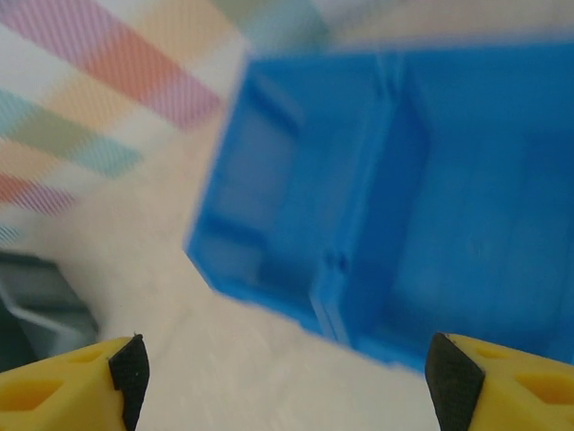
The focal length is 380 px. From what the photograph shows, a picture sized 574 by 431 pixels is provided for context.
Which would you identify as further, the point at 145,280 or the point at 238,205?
the point at 145,280

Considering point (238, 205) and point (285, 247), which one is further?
point (285, 247)

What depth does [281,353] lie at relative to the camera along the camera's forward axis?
0.397 metres

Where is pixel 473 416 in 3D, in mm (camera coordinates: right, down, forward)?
(36, 39, 73)

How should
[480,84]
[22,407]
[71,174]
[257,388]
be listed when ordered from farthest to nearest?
1. [71,174]
2. [257,388]
3. [480,84]
4. [22,407]

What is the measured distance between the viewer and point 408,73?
291mm

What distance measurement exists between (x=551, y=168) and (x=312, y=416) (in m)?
0.310

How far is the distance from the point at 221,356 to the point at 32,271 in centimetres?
36.7

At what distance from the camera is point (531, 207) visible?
31.1 centimetres

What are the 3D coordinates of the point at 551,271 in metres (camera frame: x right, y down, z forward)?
(0.208, 0.044, 0.295)

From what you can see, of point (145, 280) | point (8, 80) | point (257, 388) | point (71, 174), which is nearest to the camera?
point (257, 388)

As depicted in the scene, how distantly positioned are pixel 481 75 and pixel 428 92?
46 mm

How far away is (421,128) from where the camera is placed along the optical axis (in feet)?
1.110

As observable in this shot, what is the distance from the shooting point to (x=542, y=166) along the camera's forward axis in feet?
1.032

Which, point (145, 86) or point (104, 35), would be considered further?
point (145, 86)

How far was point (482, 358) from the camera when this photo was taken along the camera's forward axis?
7.6cm

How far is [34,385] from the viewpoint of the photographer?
2.69 inches

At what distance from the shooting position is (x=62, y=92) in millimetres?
462

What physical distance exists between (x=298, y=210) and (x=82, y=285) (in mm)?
412

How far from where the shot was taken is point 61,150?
1.831 ft

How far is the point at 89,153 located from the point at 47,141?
2.40 inches

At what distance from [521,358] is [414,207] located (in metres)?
0.295

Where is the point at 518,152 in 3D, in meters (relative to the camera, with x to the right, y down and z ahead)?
(0.201, -0.055, 0.326)
